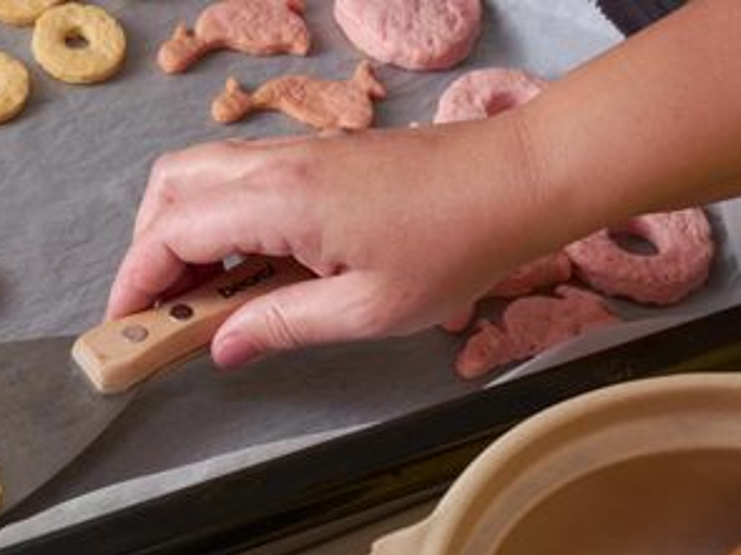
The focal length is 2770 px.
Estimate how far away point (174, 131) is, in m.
1.131
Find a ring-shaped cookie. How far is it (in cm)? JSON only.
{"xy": [649, 269], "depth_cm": 108.2}
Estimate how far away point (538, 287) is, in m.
1.082
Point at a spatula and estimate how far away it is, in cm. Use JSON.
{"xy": [66, 393], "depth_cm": 103.8}
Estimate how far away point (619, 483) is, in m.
0.899
